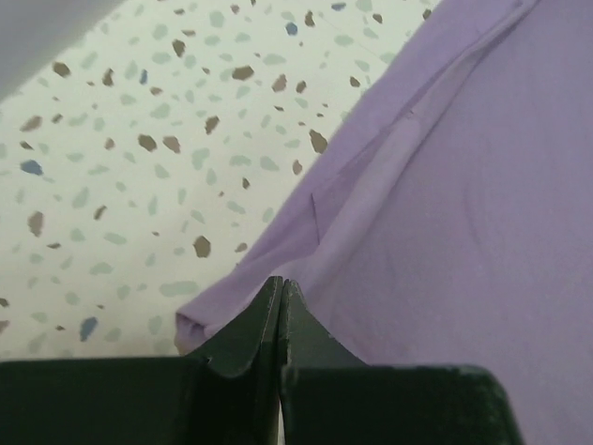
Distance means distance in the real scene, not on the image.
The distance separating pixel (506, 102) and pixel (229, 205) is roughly 0.283m.
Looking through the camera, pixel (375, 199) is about 0.316m away.
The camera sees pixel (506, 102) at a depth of 0.350m.
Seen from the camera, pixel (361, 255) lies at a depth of 0.310m.
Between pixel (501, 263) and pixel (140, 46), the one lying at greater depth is pixel (140, 46).
